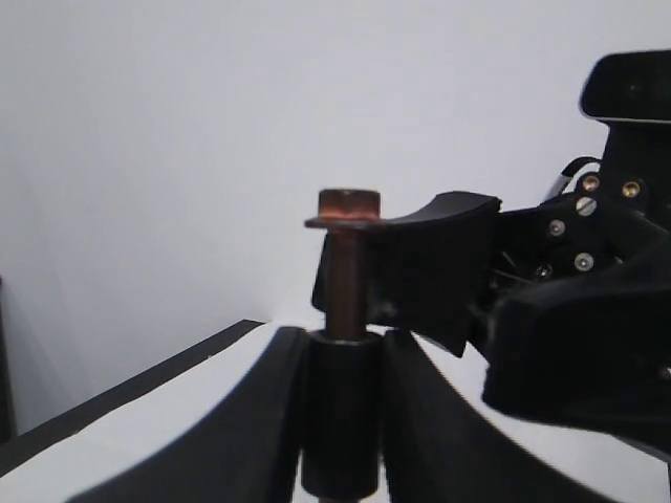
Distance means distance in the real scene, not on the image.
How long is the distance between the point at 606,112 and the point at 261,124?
71.9 centimetres

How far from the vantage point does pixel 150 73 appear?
936 mm

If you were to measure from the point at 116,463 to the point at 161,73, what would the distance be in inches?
25.63

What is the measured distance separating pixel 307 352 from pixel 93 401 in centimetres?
65.8

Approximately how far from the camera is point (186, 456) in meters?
0.07

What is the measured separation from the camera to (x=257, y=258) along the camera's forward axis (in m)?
0.92

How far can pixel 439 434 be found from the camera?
2.95 inches

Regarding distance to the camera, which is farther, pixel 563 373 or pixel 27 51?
pixel 27 51

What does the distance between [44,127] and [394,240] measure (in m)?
1.16

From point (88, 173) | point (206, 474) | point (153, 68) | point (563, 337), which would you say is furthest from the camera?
point (88, 173)

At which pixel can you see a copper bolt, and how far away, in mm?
[346,246], 114 mm

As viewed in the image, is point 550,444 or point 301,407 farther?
point 550,444

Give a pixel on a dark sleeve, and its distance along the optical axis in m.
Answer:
(338, 419), 0.108 m

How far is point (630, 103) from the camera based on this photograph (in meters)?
0.17

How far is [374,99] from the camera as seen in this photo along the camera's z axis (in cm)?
75.8

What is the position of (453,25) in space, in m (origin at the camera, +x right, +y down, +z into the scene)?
(0.154, -0.268, 0.686)

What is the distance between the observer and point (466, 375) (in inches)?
28.15

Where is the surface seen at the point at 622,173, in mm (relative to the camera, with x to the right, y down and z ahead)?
(89, -17, 163)

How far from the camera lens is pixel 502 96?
67.9cm
